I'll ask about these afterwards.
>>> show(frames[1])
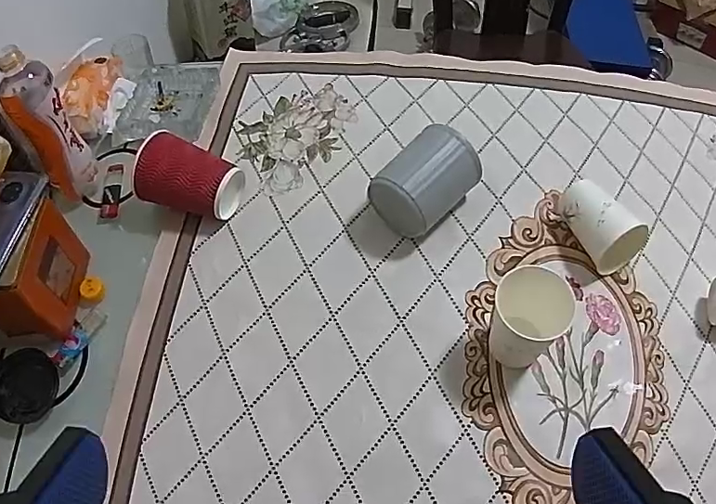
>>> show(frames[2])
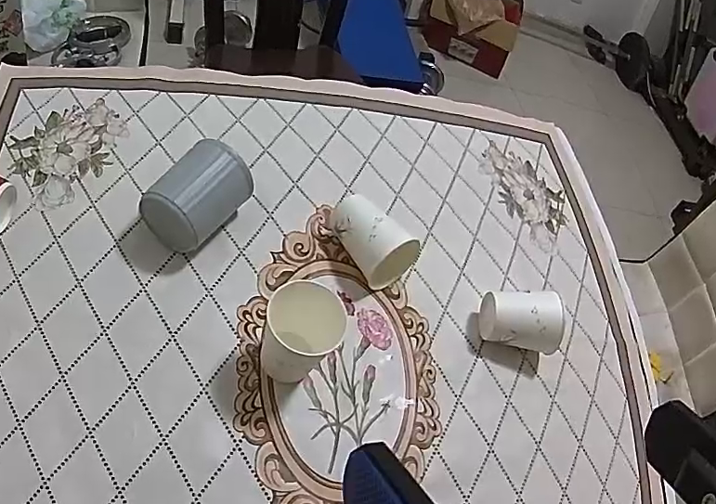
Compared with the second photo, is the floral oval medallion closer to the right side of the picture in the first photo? Yes
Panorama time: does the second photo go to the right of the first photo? Yes
